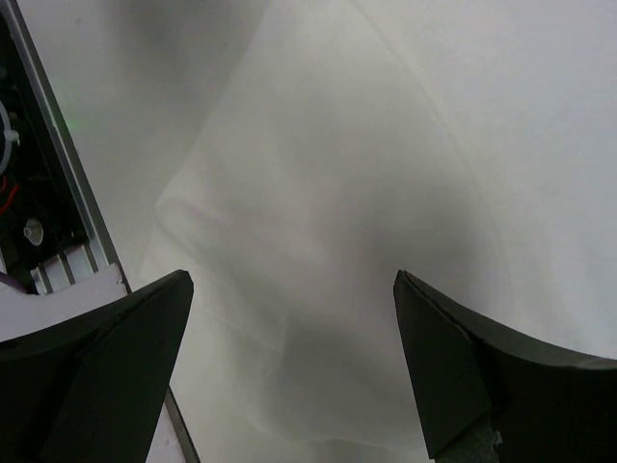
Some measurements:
What's the length of the vector from the spot at (x=447, y=40) to the spot at (x=90, y=414) (cm)? Answer in JSON.
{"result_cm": 18.3}
how far is the spot at (x=444, y=313) from the spot at (x=368, y=131) in real life
[cm] Answer in JSON.
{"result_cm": 10.8}
Which one's further back, the spot at (x=439, y=181) or the spot at (x=90, y=414)? Answer in JSON.
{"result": "spot at (x=439, y=181)"}
distance from camera to the spot at (x=444, y=313) (cm)? Answer in JSON.
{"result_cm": 9.9}
Please tell me the depth of the spot at (x=447, y=40) as seen from the camera. [cm] Answer in JSON.
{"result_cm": 16.2}
